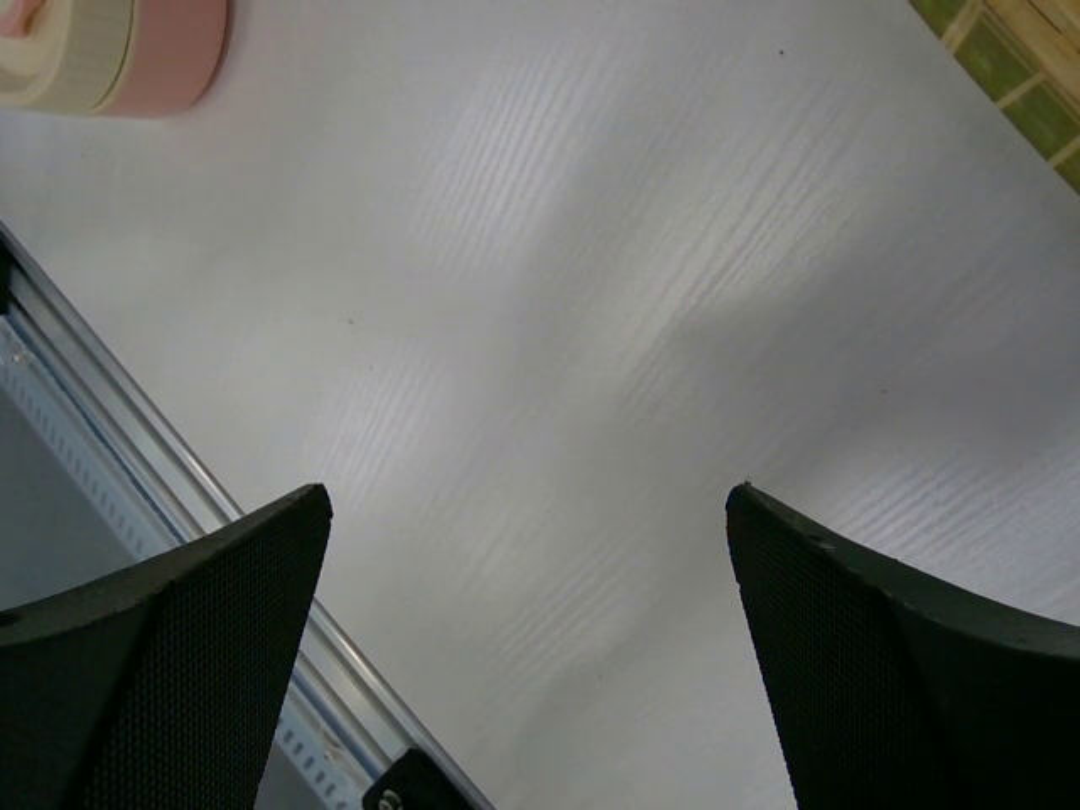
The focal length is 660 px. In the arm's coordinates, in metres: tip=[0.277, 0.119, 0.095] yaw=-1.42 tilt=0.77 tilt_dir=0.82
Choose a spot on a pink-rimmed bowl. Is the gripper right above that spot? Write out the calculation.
Pink-rimmed bowl: at (118, 48)
Where the gripper would land: (656, 408)
Offset right in the image ≈ -0.205 m
Offset up in the image ≈ 0.119 m
Image right, in the arm's axes = (cos(yaw), sin(yaw)) = (cos(-1.42), sin(-1.42)) = (0.150, -0.989)
Image up, in the arm's axes = (-sin(yaw), cos(yaw)) = (0.989, 0.150)
Move = offset right · image right + offset up · image up = -0.205 · (0.150, -0.989) + 0.119 · (0.989, 0.150) = (0.087, 0.221) m
New position = tip + move = (0.277, 0.119) + (0.087, 0.221) = (0.364, 0.340) m
Length of the move = √(0.087² + 0.221²) = 0.238 m
Lined up (within 0.02 m)? 0.238 ≥ 0.02, so no
